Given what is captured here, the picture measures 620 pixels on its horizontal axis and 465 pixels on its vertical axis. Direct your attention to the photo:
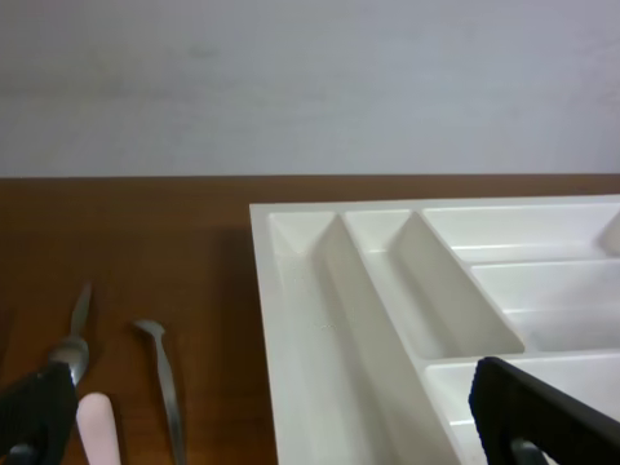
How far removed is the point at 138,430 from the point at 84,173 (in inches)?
17.16

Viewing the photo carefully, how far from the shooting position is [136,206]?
51.7 cm

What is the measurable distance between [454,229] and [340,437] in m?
0.27

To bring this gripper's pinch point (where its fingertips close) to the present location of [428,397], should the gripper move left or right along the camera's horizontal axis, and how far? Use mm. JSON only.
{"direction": "right", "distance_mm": 78}

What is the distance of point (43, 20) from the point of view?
1.564 ft

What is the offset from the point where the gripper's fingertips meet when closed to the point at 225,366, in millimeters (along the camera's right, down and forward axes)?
(-56, 67, 218)

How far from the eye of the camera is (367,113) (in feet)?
1.97

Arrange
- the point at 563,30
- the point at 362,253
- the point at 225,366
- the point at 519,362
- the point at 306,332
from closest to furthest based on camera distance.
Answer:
the point at 519,362 < the point at 225,366 < the point at 306,332 < the point at 362,253 < the point at 563,30

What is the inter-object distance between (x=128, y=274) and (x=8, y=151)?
319mm

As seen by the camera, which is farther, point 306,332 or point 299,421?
point 306,332

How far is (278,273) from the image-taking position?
33.8 centimetres

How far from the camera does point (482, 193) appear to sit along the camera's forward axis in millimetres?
619

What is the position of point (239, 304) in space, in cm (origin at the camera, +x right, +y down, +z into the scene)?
(-6.4, 6.4, 37.4)

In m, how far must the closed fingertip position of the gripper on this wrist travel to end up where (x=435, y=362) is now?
0.20

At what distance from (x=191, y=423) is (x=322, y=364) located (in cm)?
10.7

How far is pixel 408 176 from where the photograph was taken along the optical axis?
65.5 cm

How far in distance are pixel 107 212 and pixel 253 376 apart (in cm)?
31.2

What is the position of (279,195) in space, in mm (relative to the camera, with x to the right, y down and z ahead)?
(-42, -50, 570)

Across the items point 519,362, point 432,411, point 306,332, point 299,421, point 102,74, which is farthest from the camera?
point 102,74

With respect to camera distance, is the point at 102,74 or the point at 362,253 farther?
the point at 102,74

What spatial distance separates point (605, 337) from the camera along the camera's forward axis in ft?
1.21

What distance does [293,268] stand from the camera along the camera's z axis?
1.414 ft

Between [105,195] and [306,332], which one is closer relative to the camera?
[306,332]

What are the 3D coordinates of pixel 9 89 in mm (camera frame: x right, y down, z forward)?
(-387, -184, 507)

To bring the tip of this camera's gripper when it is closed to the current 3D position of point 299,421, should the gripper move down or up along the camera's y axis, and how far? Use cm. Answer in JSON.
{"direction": "down", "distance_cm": 6.8}

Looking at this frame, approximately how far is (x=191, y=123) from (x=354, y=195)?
24.5 cm

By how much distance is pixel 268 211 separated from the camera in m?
0.43
